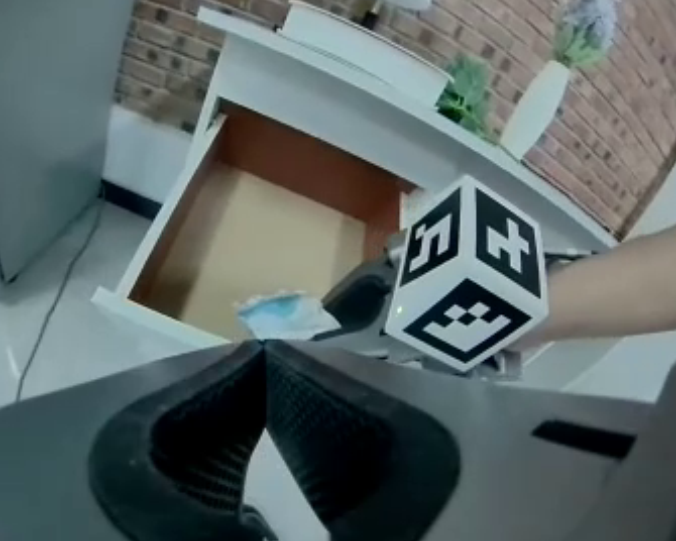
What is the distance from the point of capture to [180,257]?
1.162 feet

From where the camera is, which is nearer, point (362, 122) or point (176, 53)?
point (362, 122)

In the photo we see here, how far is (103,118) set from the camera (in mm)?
641

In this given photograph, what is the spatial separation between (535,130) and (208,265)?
65.9 cm

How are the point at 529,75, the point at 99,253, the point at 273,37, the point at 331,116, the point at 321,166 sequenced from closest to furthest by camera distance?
the point at 273,37 < the point at 331,116 < the point at 321,166 < the point at 99,253 < the point at 529,75

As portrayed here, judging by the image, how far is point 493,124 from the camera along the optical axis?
0.92 meters

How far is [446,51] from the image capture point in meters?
0.74

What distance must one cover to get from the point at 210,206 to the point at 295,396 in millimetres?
369

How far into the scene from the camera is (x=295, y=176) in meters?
0.46

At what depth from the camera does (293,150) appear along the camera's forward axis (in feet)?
1.36

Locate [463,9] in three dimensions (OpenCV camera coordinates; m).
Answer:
(0.403, -0.694, 0.666)

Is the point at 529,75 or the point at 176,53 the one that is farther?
the point at 529,75

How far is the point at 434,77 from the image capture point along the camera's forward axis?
331 millimetres

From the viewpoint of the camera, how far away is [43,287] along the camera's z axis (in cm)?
56.9

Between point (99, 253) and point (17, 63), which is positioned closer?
point (17, 63)

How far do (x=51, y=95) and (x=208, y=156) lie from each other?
1.508ft

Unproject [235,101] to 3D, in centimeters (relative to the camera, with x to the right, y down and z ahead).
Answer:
(-11.6, -19.8, 30.6)

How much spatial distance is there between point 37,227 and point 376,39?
864 mm

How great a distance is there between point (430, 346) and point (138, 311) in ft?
0.63

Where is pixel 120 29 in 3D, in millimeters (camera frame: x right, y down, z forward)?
(-538, -611, 485)

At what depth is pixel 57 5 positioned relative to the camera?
251 millimetres

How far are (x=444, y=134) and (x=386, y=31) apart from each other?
0.58 m

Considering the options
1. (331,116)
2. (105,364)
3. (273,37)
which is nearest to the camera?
(273,37)
